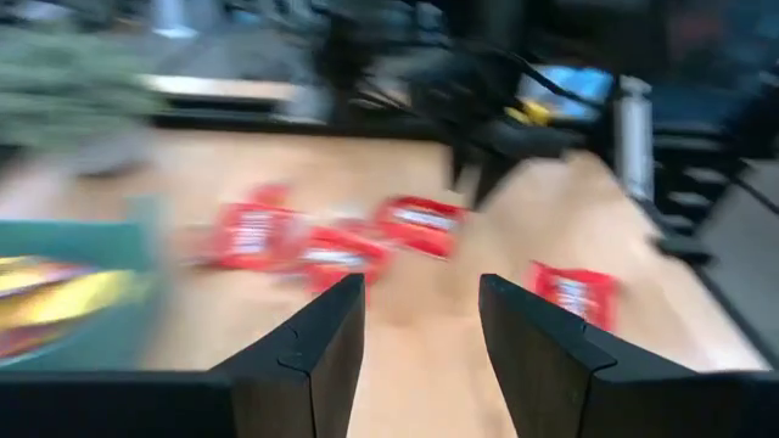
### How far is it, along the gripper's heading, from the fingertips to the red packet @ <579, 290> in centimeters? Number only.
20.6

### Should you shift left or right to be lined up with the red packet @ <579, 290>?
right

